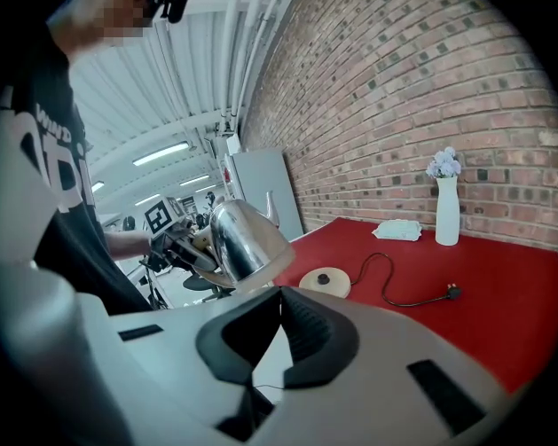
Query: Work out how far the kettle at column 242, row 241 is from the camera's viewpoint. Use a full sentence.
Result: The distance from the camera to the kettle at column 242, row 241 is 232 mm.
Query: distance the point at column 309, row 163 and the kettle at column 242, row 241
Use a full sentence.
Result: The distance from the point at column 309, row 163 to the kettle at column 242, row 241 is 1052 mm.
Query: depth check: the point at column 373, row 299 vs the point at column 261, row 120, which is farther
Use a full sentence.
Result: In this photo, of the point at column 373, row 299 and the point at column 261, row 120, the more distant one is the point at column 261, row 120.
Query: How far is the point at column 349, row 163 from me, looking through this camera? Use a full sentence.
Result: The point at column 349, row 163 lies at roughly 718 mm from the camera.
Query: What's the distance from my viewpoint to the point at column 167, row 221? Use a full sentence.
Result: From the viewpoint of this photo, the point at column 167, row 221 is 212 mm away.
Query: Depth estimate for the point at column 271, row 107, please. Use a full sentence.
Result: Relative to the camera, the point at column 271, row 107 sits at a depth of 1227 mm.
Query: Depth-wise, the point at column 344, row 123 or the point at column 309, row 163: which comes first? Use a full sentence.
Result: In the comparison between the point at column 344, row 123 and the point at column 309, row 163, the closer to the camera is the point at column 344, row 123.
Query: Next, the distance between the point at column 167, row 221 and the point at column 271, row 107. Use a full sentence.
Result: The straight-line distance between the point at column 167, row 221 and the point at column 271, row 107 is 1654 mm.
